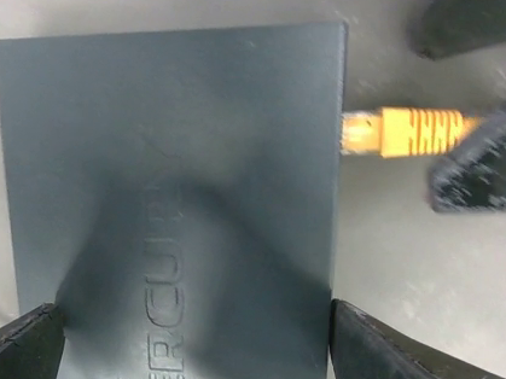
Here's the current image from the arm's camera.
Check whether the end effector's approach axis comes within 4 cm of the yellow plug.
no

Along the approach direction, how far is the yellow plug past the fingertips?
3.0 cm

